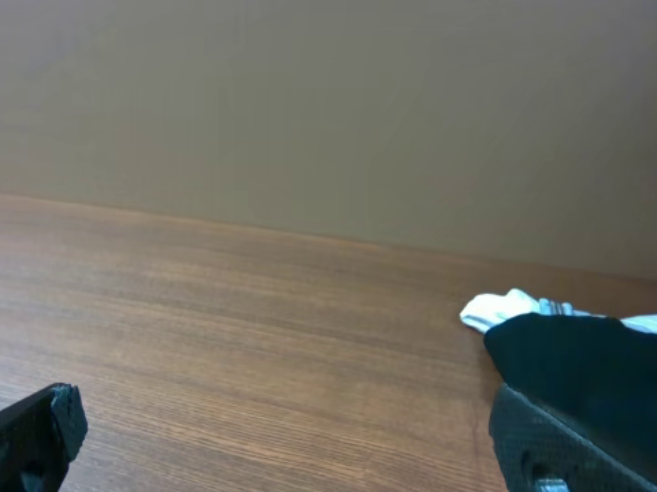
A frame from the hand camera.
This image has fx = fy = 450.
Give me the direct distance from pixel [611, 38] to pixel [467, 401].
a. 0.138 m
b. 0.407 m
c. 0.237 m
b. 0.407 m
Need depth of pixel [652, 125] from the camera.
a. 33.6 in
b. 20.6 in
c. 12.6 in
b. 20.6 in
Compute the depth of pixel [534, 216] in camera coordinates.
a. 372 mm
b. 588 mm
b. 588 mm
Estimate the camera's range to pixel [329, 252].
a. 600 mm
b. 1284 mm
a. 600 mm
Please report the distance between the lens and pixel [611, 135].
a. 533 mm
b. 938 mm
a. 533 mm
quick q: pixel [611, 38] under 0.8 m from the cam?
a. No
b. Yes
b. Yes
